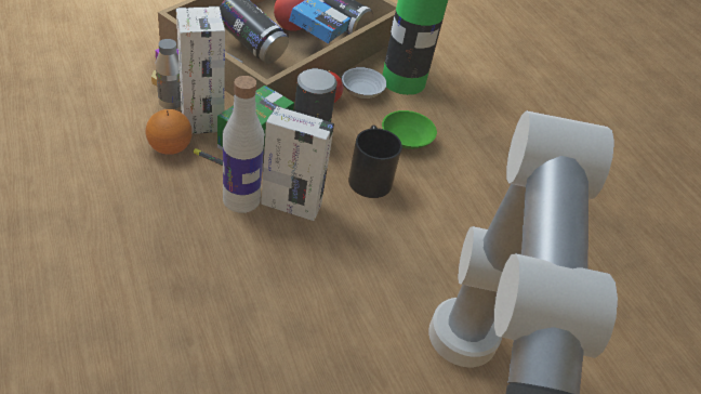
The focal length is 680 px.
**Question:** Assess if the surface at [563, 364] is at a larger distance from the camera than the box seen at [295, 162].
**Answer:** No.

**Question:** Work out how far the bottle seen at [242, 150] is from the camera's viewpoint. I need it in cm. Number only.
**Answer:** 97.0

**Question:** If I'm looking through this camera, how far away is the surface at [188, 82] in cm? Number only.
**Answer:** 109.5

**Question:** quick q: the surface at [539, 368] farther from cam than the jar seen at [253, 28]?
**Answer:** No.

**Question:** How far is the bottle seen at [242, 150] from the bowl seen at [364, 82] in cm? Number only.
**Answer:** 43.8

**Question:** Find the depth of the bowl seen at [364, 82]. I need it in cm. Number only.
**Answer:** 133.7

